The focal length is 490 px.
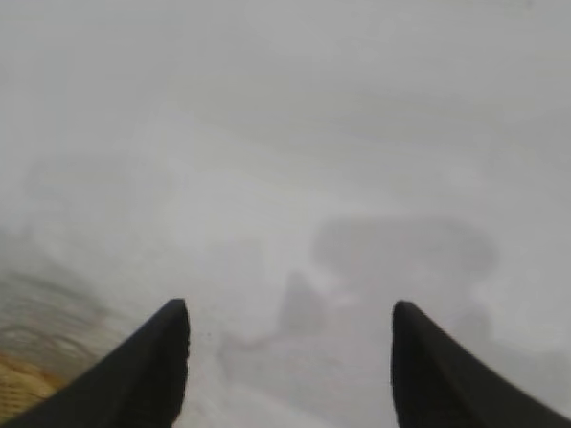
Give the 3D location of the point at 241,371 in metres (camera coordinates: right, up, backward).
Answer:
(-0.022, -0.081, -0.256)

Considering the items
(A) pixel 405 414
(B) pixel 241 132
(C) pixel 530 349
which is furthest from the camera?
(B) pixel 241 132

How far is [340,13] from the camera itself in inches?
12.38

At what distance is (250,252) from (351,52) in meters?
0.142

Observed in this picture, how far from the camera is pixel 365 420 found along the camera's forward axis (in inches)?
9.22

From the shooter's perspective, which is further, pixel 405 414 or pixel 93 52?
pixel 93 52

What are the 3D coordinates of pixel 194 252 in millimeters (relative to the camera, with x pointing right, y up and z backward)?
(-52, -22, -282)

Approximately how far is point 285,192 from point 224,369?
0.101 m

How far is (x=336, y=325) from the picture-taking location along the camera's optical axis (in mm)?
249

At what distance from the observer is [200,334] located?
270 mm

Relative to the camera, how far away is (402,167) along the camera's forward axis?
0.886ft

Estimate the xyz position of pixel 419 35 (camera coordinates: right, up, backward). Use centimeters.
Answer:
(8.2, 10.9, -29.9)

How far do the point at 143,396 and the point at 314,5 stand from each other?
28.9 cm

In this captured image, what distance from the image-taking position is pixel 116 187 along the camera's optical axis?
31.8 cm

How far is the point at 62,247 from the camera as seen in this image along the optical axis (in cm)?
31.0

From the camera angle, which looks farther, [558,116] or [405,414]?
[558,116]

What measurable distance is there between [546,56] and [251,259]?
202 millimetres

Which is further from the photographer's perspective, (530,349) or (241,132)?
(241,132)

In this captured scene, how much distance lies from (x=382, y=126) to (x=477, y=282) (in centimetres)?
10.3

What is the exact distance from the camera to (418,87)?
29.1 cm

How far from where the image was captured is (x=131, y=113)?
33.5 centimetres

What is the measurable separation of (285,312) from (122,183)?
5.50 inches

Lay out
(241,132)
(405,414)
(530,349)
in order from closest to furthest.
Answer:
(405,414), (530,349), (241,132)
